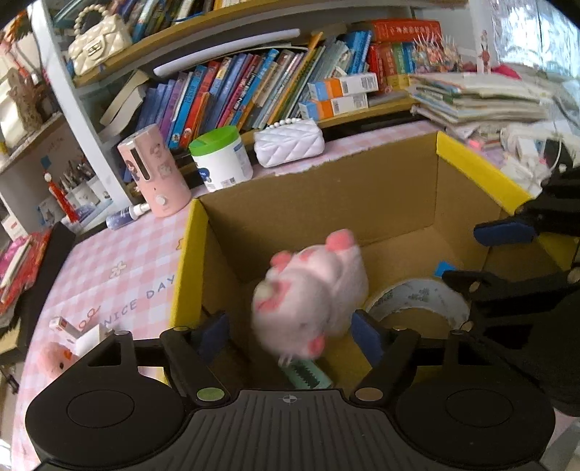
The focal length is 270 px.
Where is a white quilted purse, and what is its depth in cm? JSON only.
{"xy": [290, 143], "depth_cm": 45.6}
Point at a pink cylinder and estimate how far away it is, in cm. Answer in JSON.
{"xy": [154, 170], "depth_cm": 41.5}
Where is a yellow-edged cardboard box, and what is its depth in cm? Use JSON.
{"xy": [189, 261], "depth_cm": 17.2}
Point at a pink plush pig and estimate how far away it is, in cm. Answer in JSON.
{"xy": [312, 294], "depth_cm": 17.5}
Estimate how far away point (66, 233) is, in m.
0.532
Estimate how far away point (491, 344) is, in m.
0.073
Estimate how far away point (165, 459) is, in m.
0.036
